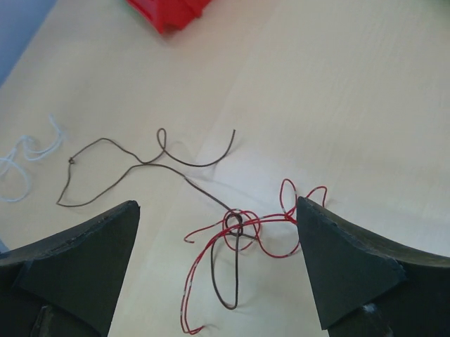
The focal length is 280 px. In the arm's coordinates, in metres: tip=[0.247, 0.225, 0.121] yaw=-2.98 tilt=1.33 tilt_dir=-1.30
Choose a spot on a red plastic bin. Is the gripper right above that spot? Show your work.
Red plastic bin: pixel (176, 13)
Going straight down, the gripper lands at: (268, 238)
Error right in the picture: about -0.090 m
Error up in the picture: about 0.285 m
Picture right, in the arm's axes = (cos(yaw), sin(yaw)) = (cos(-2.98), sin(-2.98)) = (-0.987, -0.161)
Picture up, in the arm's axes = (-sin(yaw), cos(yaw)) = (0.161, -0.987)
Move = error right * picture right + error up * picture up = -0.090 * (-0.987, -0.161) + 0.285 * (0.161, -0.987) = (0.135, -0.267) m
Goal = tip + move = (0.247, 0.225) + (0.135, -0.267) = (0.382, -0.042) m
Distance to move = sqrt(0.135^2 + (-0.267)^2) = 0.299 m
Lined up (within 0.02 m)? 0.299 >= 0.02, so no
